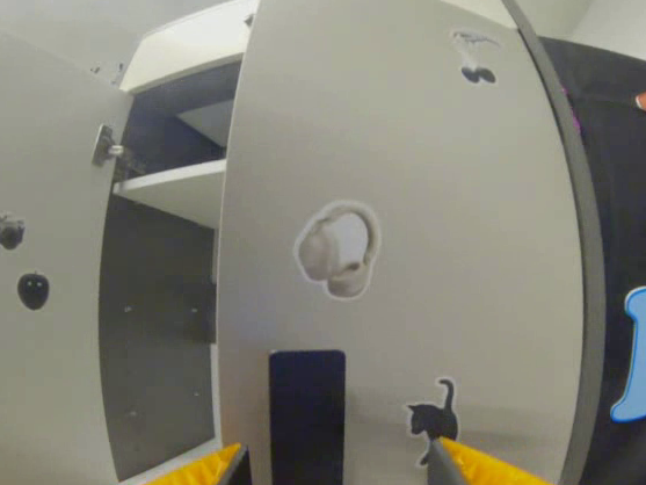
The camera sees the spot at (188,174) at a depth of 38.5 centimetres.
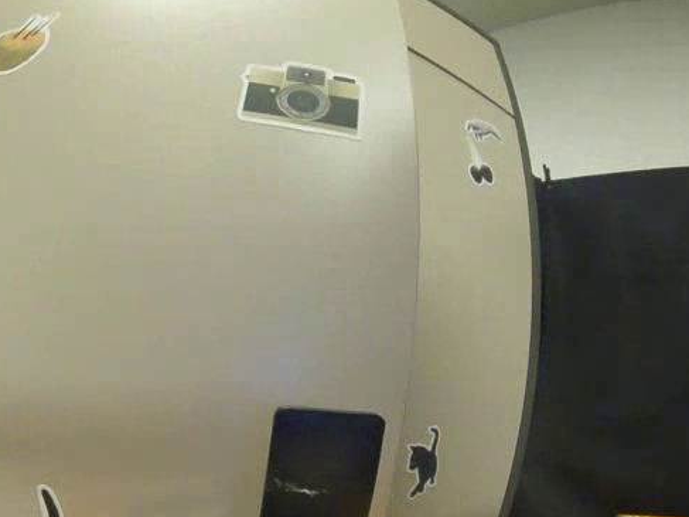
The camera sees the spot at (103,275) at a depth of 13.6 centimetres.
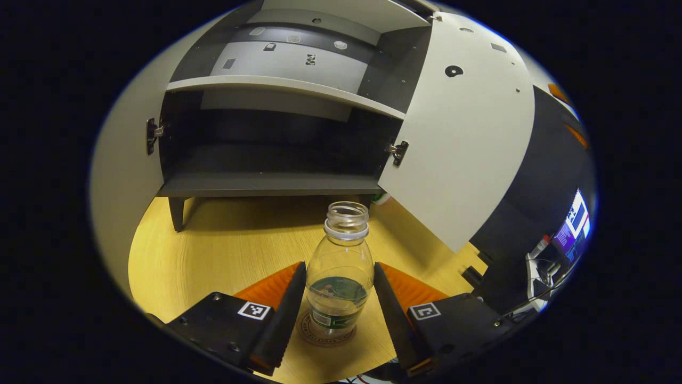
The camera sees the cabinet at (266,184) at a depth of 26.2 centimetres.
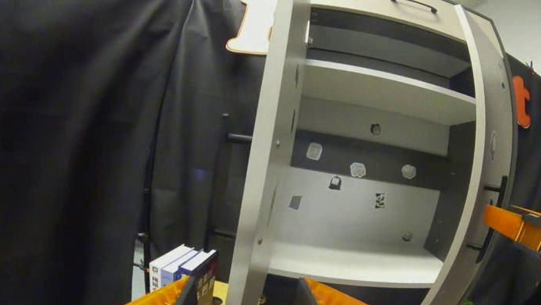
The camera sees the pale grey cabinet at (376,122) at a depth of 65.5 centimetres.
